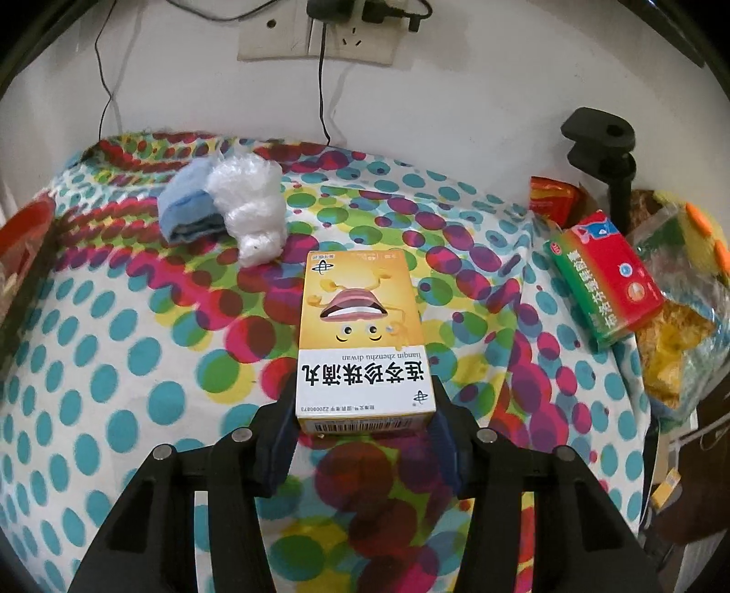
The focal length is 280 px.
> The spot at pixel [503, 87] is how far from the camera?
It's roughly 19.1cm from the lens.
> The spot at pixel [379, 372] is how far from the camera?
It's roughly 10.1cm from the lens.
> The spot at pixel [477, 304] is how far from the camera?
It's roughly 18.0cm from the lens.
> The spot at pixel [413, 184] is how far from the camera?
It's roughly 26.5cm from the lens.
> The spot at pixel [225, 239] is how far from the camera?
It's roughly 18.3cm from the lens.
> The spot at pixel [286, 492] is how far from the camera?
It's roughly 9.9cm from the lens.
